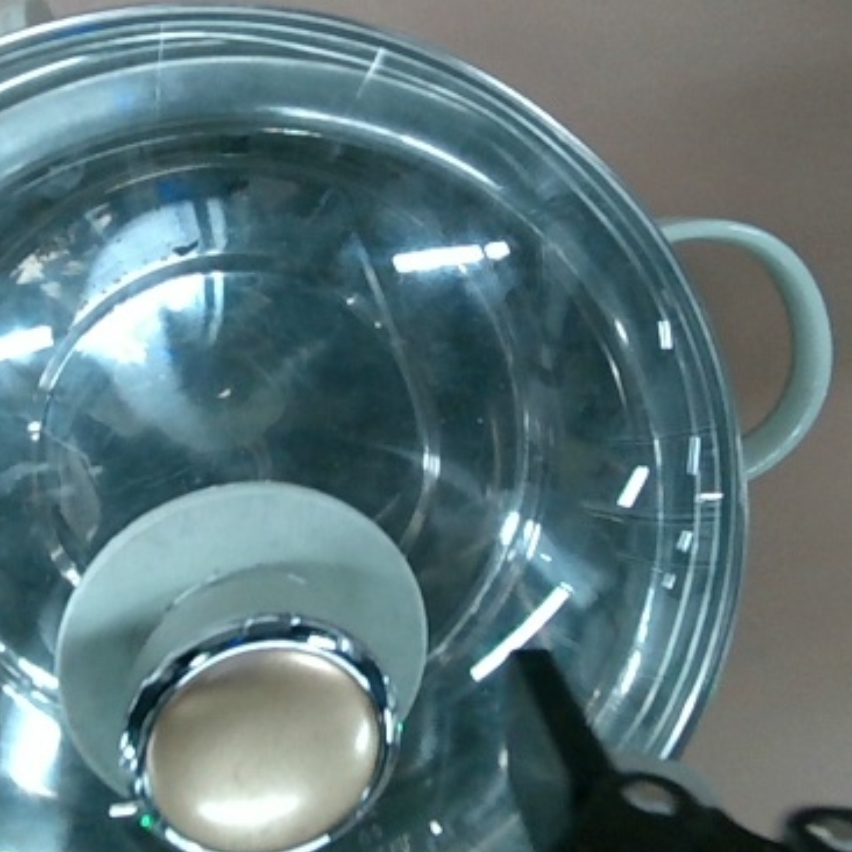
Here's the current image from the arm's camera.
width of the lid knob near [261, 746]? Roughly is fine. Just about 37 mm.
So how far away from us is the lid knob near [261, 746] in this picture? Roughly is fine. Roughly 138 mm from the viewpoint.
